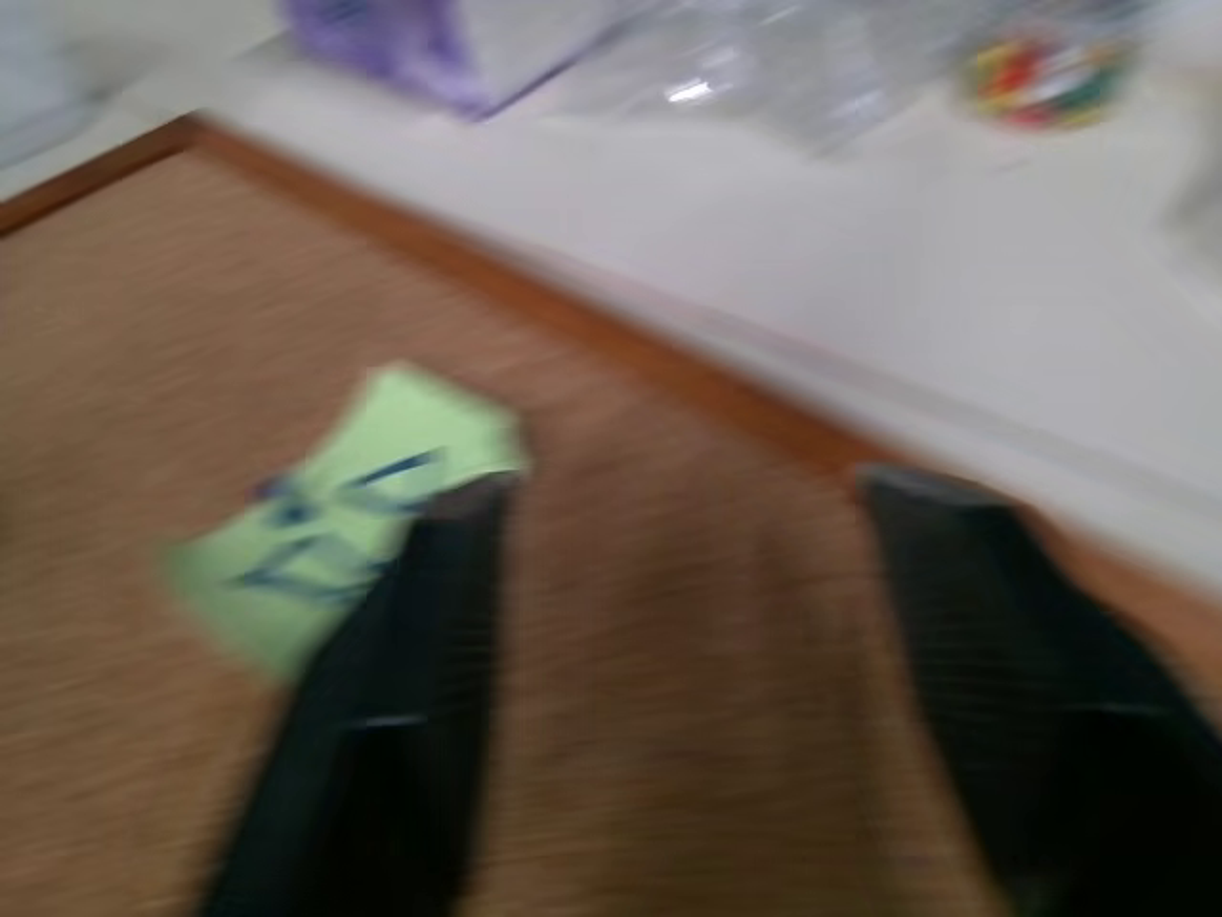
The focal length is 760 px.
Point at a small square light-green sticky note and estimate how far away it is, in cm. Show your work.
Pixel: (270, 581)
Edge pixels: (212, 632), (471, 394)
Size in pixels = sqrt((471 - 212)^2 + (632 - 394)^2) = 352 px
Physical size: about 8.2 cm
Distance = focal length * physical size / size in pixels = 760 * 8.2 / 352 = 17.7 cm
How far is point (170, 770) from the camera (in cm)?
13.9
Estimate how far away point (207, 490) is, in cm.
18.2
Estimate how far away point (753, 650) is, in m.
0.146
